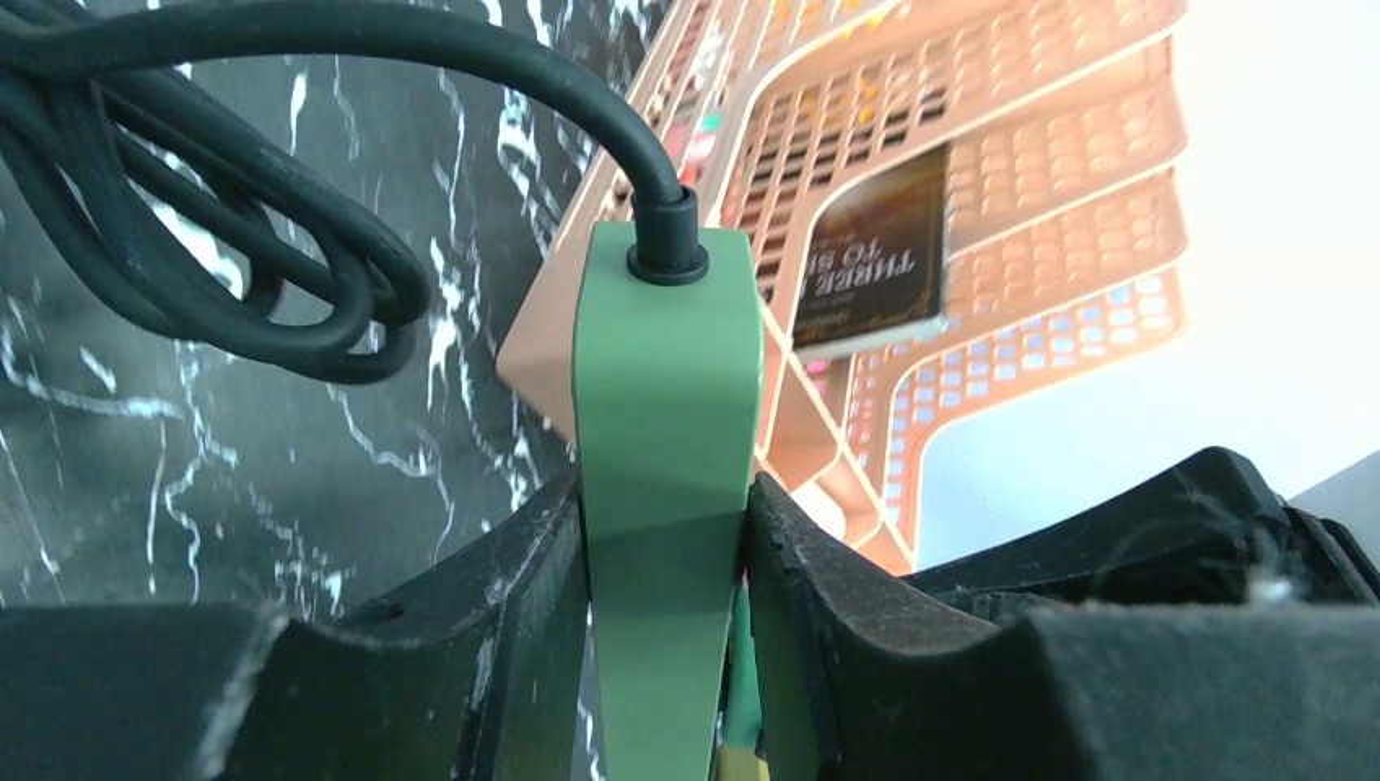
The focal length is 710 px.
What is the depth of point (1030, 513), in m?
0.662
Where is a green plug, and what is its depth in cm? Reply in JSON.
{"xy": [668, 340], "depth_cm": 10.5}
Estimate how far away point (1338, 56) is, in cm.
49.0
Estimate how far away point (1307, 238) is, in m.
0.521
